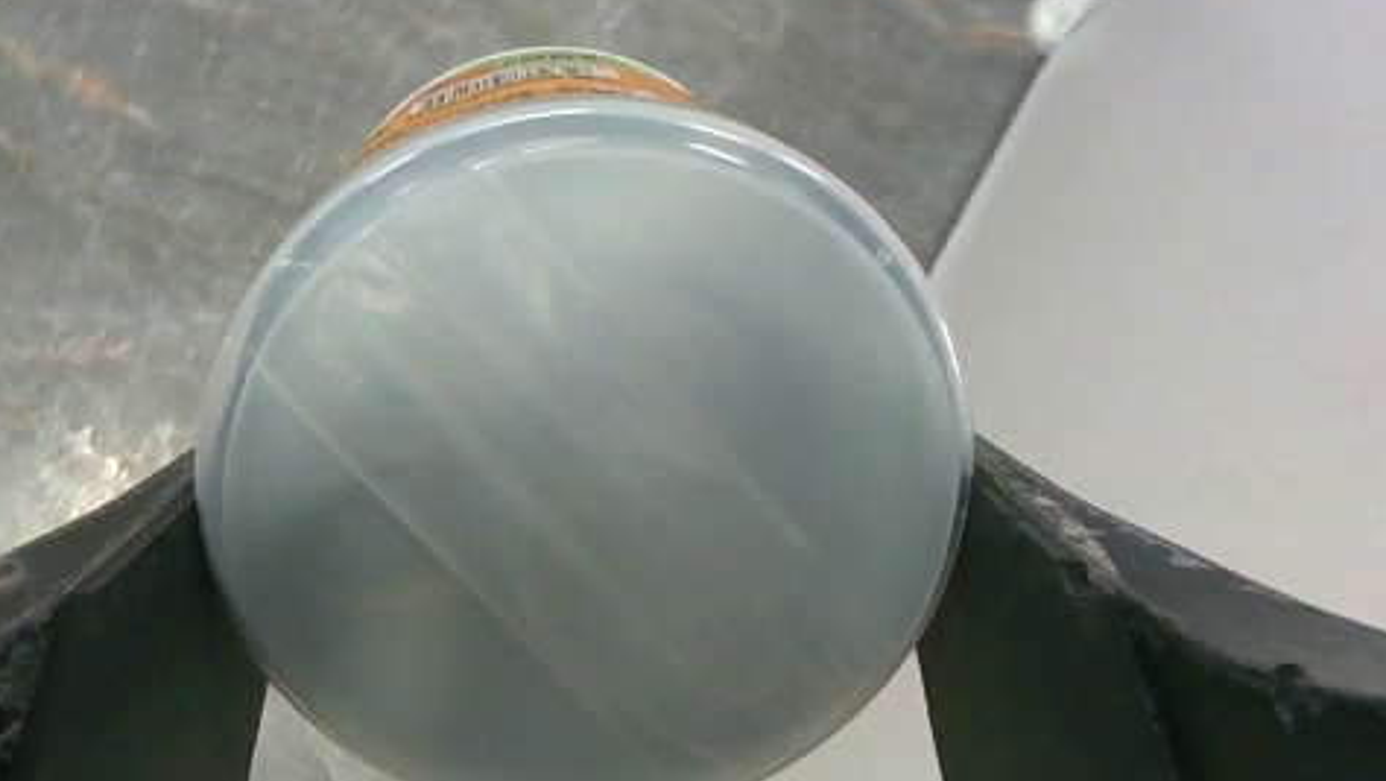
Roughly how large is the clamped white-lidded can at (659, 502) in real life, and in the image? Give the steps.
True size ≈ 7.4 cm
Edge pixels: (263, 269), (911, 650)
Apparent size = √((911 − 263)² + (650 − 269)²) = 752 px
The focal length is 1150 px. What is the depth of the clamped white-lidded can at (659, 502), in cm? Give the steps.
Distance = focal length × true size / apparent size = 1150 × 7.4 / 752 = 11.3 cm
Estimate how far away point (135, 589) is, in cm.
10.1
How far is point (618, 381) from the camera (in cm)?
10.5
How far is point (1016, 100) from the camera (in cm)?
52.3
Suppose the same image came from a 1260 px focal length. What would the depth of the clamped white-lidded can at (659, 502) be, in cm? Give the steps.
Distance = focal length × true size / apparent size = 1260 × 7.4 / 752 = 12.4 cm
